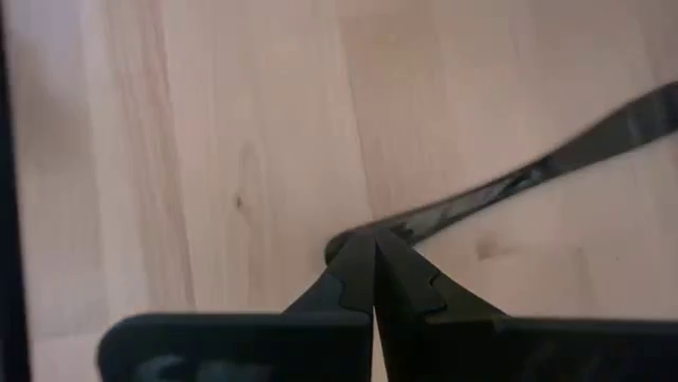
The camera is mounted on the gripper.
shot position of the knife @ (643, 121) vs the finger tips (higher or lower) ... Higher
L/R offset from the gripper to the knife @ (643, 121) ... Right by 13.1 cm
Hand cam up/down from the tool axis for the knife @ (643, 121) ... Up
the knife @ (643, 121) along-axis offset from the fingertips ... 6.3 cm
